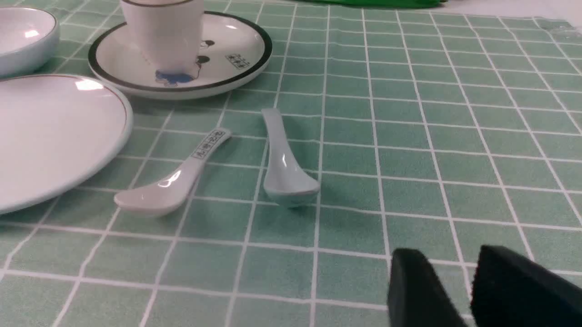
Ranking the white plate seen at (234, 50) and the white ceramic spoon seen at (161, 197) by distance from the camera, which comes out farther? the white plate
